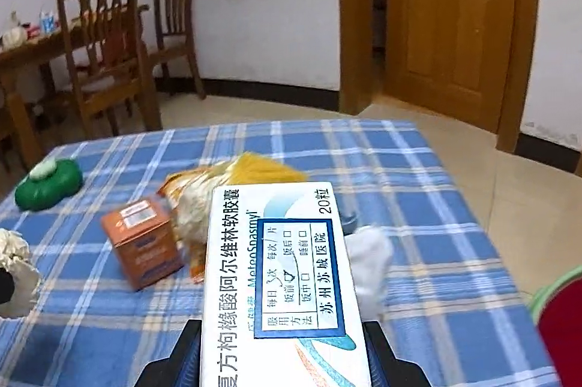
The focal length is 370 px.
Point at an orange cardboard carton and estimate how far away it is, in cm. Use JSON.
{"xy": [139, 230], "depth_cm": 24.0}
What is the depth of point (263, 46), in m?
1.987
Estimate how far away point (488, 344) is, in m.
0.201
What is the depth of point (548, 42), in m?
1.171
